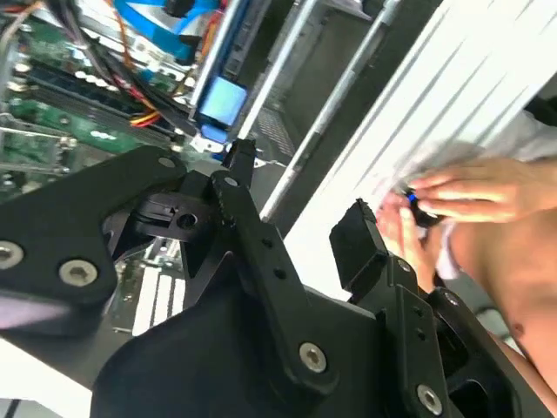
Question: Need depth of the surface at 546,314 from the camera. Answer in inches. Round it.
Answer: 21 in

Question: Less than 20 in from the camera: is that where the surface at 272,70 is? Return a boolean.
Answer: True

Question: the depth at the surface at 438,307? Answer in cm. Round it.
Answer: 11 cm

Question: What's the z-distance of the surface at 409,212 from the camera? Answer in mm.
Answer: 449 mm

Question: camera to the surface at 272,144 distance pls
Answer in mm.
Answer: 280 mm

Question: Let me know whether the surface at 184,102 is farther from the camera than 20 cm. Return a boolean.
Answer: True

